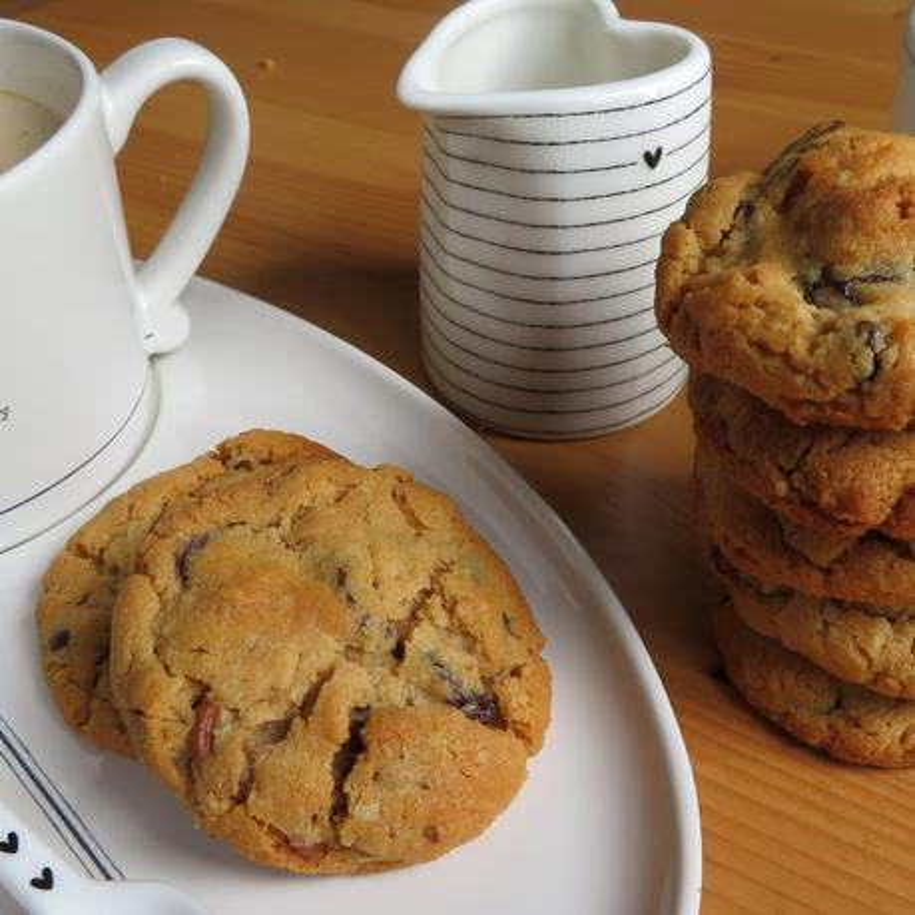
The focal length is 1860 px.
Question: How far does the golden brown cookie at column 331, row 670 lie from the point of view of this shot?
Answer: Approximately 32 cm

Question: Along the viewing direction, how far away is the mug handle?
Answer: Approximately 41 cm

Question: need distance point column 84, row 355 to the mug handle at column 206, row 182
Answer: Approximately 6 cm

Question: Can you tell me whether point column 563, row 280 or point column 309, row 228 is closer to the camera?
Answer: Point column 563, row 280

